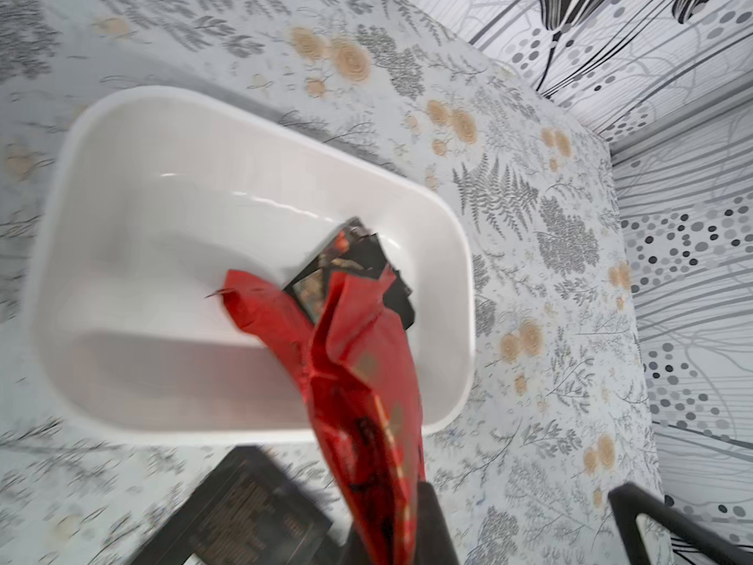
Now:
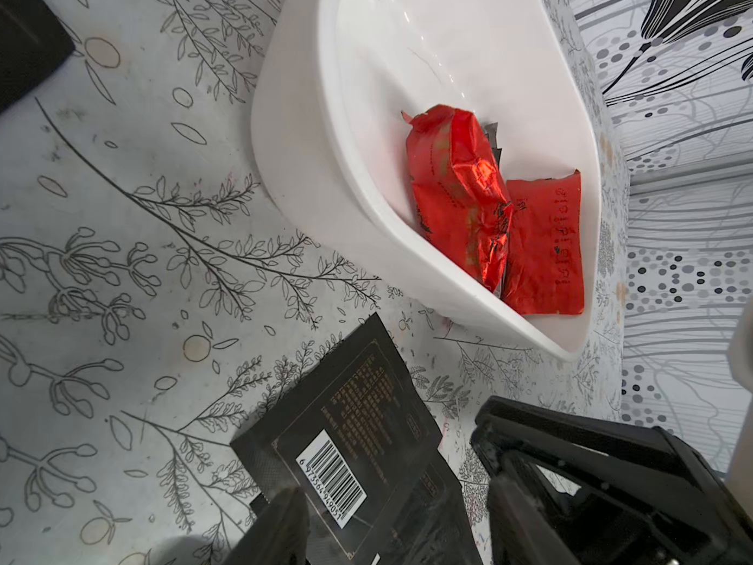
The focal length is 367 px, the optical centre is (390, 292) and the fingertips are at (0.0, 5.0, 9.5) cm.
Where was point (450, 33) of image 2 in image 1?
[254, 176]
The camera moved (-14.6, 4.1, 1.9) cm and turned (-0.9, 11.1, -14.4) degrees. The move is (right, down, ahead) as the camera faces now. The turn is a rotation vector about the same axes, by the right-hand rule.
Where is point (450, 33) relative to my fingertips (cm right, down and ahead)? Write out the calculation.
Match in image 1: (254, 176)
Lens distortion: small
With the camera's turn undone = (254, 176) rotated by (0.9, -11.1, 14.4) degrees = (204, 116)
Disparity in x = 204 - 450 = -246 px
Pixels from centre = 204 - 390 = -186 px
Depth = (focal length * move right - pixels from centre * move ahead) / disparity = (367 * (-14.6) - (-186) * 1.9) / (-246) = (-5358.2 - (-353.4)) / (-246) = -5004.8 / (-246) = 20.3 cm
Right of the camera ~ 3.3 cm
Down from the camera ~ -13.4 cm
Offset = (right, down, depth) - fingertips = (3.3, -13.4, 20.3) - (0.0, 5.0, 9.5) = (3.3, -18.4, 10.8) cm
Between the fingers? no
